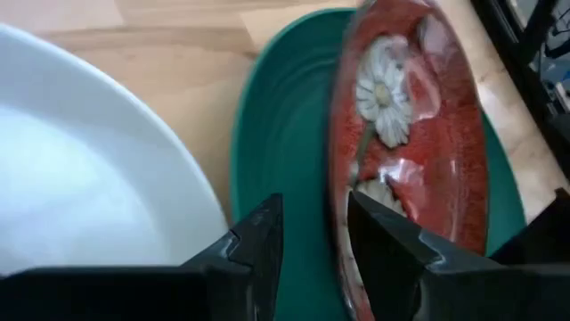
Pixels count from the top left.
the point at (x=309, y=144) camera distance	19 cm
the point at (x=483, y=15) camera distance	42 cm
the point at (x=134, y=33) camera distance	16 cm
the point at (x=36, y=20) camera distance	13 cm
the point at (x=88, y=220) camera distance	12 cm
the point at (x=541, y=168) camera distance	40 cm
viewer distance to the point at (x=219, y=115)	17 cm
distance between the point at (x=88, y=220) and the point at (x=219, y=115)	8 cm
